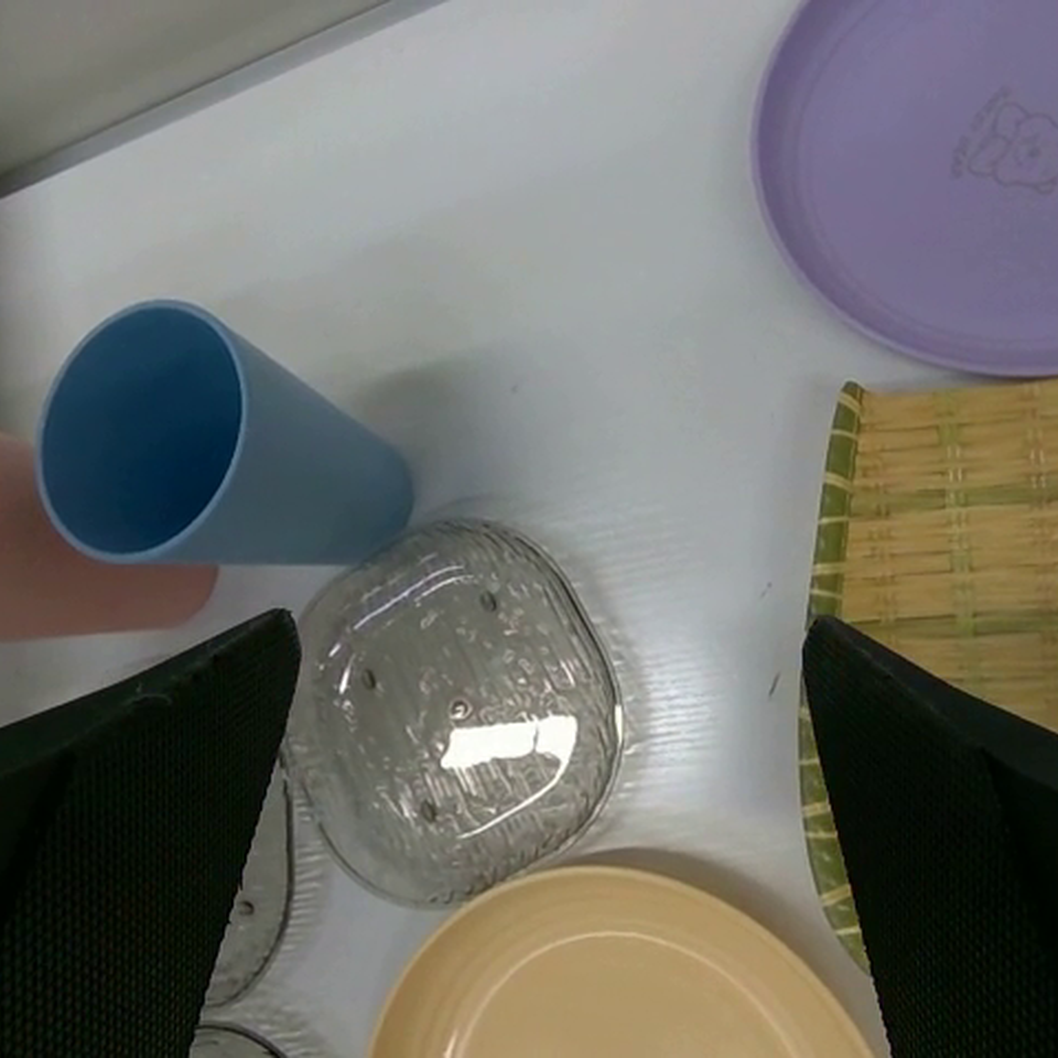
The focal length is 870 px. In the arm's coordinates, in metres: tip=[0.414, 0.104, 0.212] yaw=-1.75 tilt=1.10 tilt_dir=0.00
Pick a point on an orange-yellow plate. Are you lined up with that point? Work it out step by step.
Orange-yellow plate: at (578, 959)
Spot straight below the gripper: (743, 669)
Gap right in the image ≈ -0.064 m
Gap up in the image ≈ -0.107 m
Image right, in the arm's axes = (cos(yaw), sin(yaw)) = (cos(-1.75), sin(-1.75)) = (-0.178, -0.984)
Image up, in the arm's axes = (-sin(yaw), cos(yaw)) = (0.984, -0.178)
Move = gap right * image right + gap up * image up = -0.064 * (-0.178, -0.984) + (-0.107) * (0.984, -0.178) = (-0.094, 0.082) m
Target = tip + move = (0.414, 0.104) + (-0.094, 0.082) = (0.320, 0.186) m
Distance to move = sqrt((-0.094)^2 + 0.082^2) = 0.125 m
Lined up (within 0.02 m)? 0.125 >= 0.02, so no
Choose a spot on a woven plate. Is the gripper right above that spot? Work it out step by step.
Woven plate: at (1050, 541)
Spot straight below the gripper: (743, 669)
Gap right in the image ≈ 0.106 m
Gap up in the image ≈ 0.041 m
Image right, in the arm's axes = (cos(yaw), sin(yaw)) = (cos(-1.75), sin(-1.75)) = (-0.178, -0.984)
Image up, in the arm's axes = (-sin(yaw), cos(yaw)) = (0.984, -0.178)
Move = gap right * image right + gap up * image up = 0.106 * (-0.178, -0.984) + 0.041 * (0.984, -0.178) = (0.021, -0.112) m
Target = tip + move = (0.414, 0.104) + (0.021, -0.112) = (0.435, -0.008) m
Distance to move = sqrt(0.021^2 + (-0.112)^2) = 0.114 m
Lined up (within 0.02 m)? 0.114 >= 0.02, so no
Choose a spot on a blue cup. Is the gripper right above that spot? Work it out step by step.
Blue cup: at (188, 450)
Spot straight below the gripper: (743, 669)
Gap right in the image ≈ -0.202 m
Gap up in the image ≈ 0.084 m
Image right, in the arm's axes = (cos(yaw), sin(yaw)) = (cos(-1.75), sin(-1.75)) = (-0.178, -0.984)
Image up, in the arm's axes = (-sin(yaw), cos(yaw)) = (0.984, -0.178)
Move = gap right * image right + gap up * image up = -0.202 * (-0.178, -0.984) + 0.084 * (0.984, -0.178) = (0.119, 0.184) m
Target = tip + move = (0.414, 0.104) + (0.119, 0.184) = (0.533, 0.288) m
Distance to move = sqrt(0.119^2 + 0.184^2) = 0.219 m
Lined up (within 0.02 m)? 0.219 >= 0.02, so no
